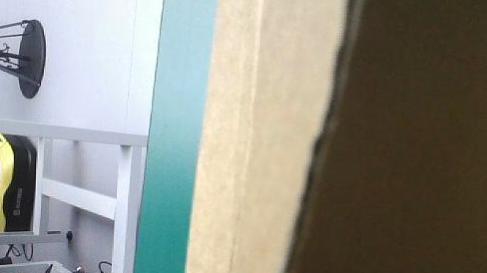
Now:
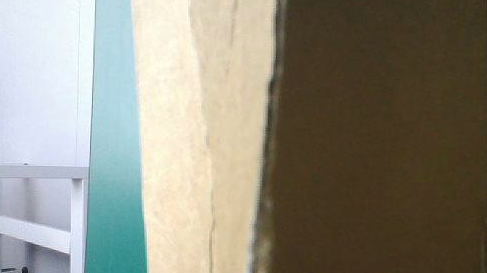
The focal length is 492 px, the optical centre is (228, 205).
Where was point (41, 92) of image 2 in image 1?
[96, 57]
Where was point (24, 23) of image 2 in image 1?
out of view
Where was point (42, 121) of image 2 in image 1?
[95, 86]
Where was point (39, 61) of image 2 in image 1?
[96, 26]
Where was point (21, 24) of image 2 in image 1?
out of view
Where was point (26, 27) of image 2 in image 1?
out of view
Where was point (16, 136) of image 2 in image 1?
[69, 101]
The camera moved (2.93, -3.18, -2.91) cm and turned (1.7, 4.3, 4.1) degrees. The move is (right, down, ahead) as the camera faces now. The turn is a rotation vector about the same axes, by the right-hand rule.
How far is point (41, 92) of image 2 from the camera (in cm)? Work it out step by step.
Match in image 1: (96, 57)
Lens distortion: small
Without the rotation = (96, 57) rotated by (-1.7, -4.3, -4.1) degrees = (47, 81)
Disparity in y = 81 - 92 = -11 px
Pixels from centre = 81 - 205 = -124 px
Depth = (focal length * move down - pixels from centre * move ahead) / disparity = (492 * (-3.18) - (-124) * (-2.91)) / (-11) = (-1564.56 - 360.84) / (-11) = -1925.4 / (-11) = 175.0 cm
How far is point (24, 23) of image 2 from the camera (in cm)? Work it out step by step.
Match in image 1: out of view, so can't triangulate
Estimated depth ~ 186.2 cm
